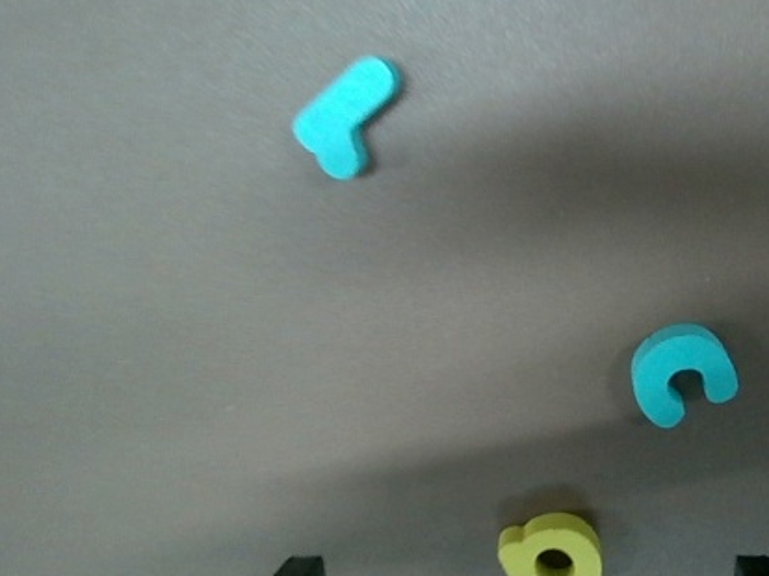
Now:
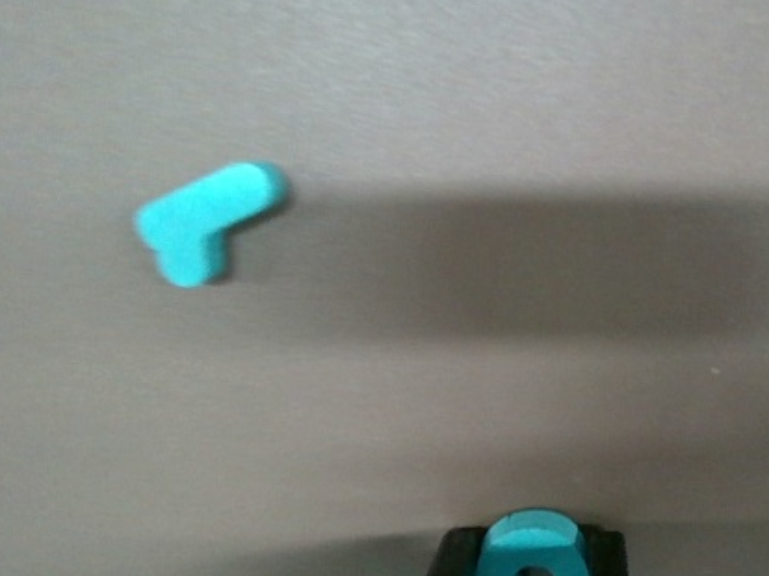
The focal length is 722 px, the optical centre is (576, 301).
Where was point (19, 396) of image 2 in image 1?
[237, 308]
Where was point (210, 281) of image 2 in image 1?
[361, 173]
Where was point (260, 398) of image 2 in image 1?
[423, 267]
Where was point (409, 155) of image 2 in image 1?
[498, 20]
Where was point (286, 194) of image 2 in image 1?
[405, 81]
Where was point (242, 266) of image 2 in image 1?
[382, 154]
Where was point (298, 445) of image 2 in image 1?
[463, 300]
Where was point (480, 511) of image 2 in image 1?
[628, 327]
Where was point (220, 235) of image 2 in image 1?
[360, 128]
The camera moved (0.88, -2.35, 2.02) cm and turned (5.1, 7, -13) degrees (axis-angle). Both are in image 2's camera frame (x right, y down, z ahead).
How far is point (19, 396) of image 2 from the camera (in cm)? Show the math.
In image 1: (237, 308)
Lens distortion: small
Corrected for the turn = (237, 308) rotated by (-5.1, -7, 13) degrees = (123, 282)
Disparity in y = 282 - 396 = -114 px
Pixels from centre = 282 - 301 = -19 px
Depth = (focal length * move down - pixels from centre * move ahead) / disparity = (722 * (-2.35) - (-19) * 2.02) / (-114) = (-1696.7 - (-38.38)) / (-114) = -1658.32 / (-114) = 14.5 cm
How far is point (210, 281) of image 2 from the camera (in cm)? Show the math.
In image 1: (361, 173)
Lens distortion: small
Corrected for the turn = (361, 173) rotated by (-5.1, -7, 13) degrees = (294, 178)
Disparity in y = 178 - 281 = -103 px
Pixels from centre = 178 - 301 = -123 px
Depth = (focal length * move down - pixels from centre * move ahead) / disparity = (722 * (-2.35) - (-123) * 2.02) / (-103) = (-1696.7 - (-248.46)) / (-103) = -1448.24 / (-103) = 14.1 cm
